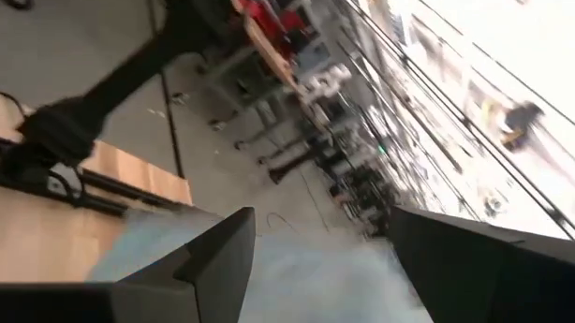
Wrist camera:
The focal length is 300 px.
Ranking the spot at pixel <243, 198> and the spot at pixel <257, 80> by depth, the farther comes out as the spot at pixel <257, 80>.
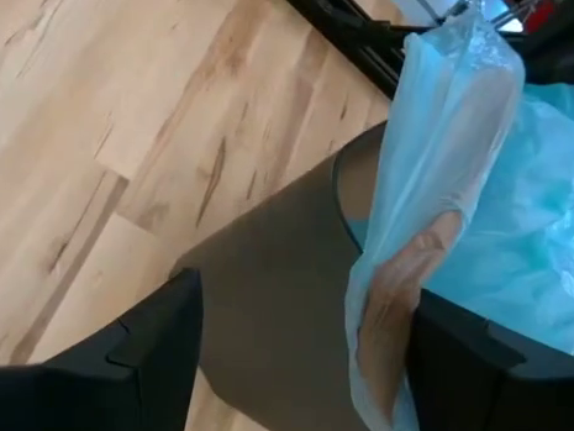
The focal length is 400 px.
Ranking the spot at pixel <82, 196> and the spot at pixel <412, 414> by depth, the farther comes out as the spot at pixel <82, 196>.
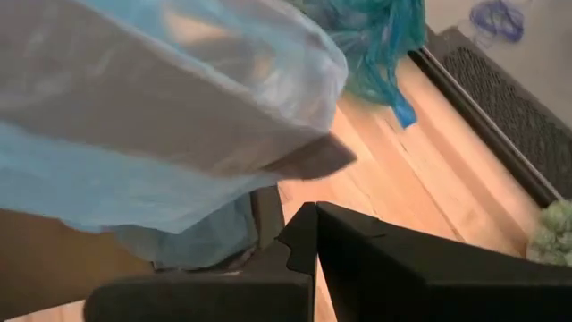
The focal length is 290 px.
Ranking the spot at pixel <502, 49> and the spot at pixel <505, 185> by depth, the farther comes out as the spot at pixel <502, 49>.
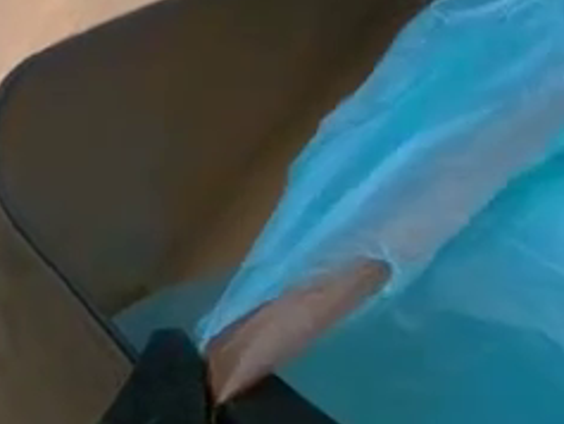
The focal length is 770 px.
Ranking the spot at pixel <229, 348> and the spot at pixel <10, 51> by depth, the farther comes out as the spot at pixel <10, 51>.
